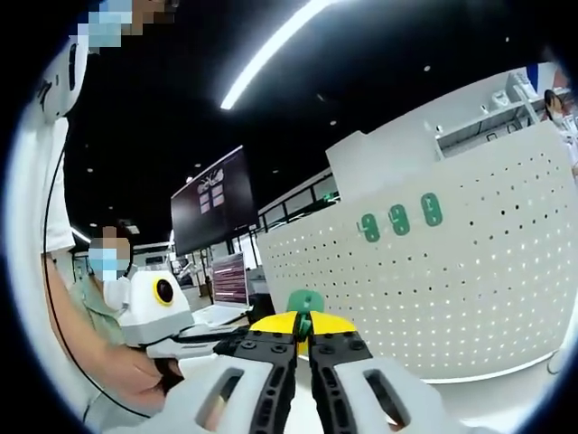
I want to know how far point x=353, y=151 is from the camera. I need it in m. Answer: Around 2.795 meters.
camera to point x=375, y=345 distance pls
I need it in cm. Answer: That's 28.3 centimeters.
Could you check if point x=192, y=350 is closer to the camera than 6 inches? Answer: Yes
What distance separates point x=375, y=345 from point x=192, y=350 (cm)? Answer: Estimated: 31.8 centimeters.
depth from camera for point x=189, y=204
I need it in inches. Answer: Somewhere near 33.1 inches.
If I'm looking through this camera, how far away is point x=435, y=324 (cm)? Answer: 20.5 centimeters.
